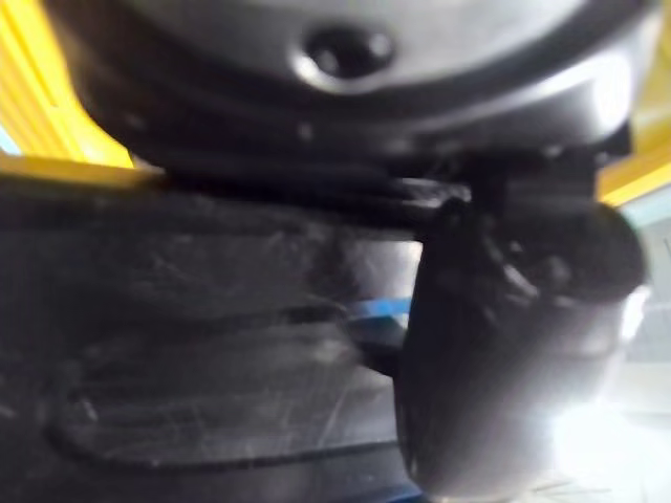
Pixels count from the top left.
(1) What's the camera's distance to the point at (224, 249)?
Solution: around 7.0 cm
(2) distance camera the point at (621, 325)
Solution: around 4.6 cm
(3) Is the point at (467, 41) less than 9 cm away from where the picture was taken? (yes/no)
Solution: yes
(4) The point at (226, 419) is how far from the camera?
Solution: around 7.9 cm
(5) Would you say the point at (375, 442) is behind the point at (426, 315), depth-wise, from the camera's view? (yes/no)
Solution: yes
